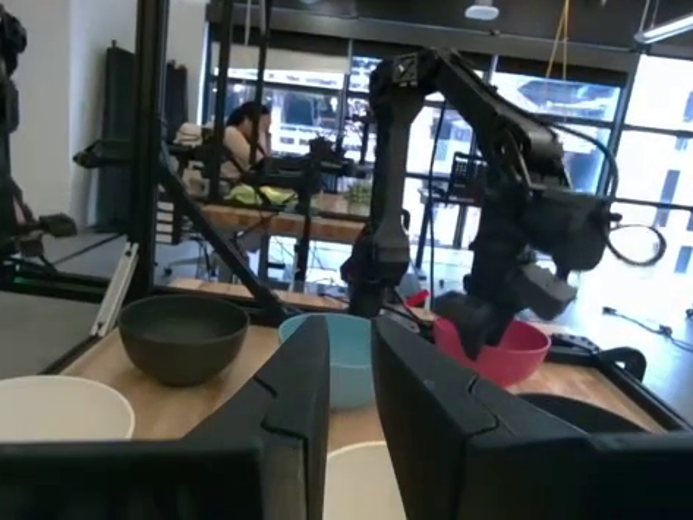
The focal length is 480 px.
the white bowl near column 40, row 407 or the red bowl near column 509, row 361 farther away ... The red bowl
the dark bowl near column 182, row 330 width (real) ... 0.13 metres
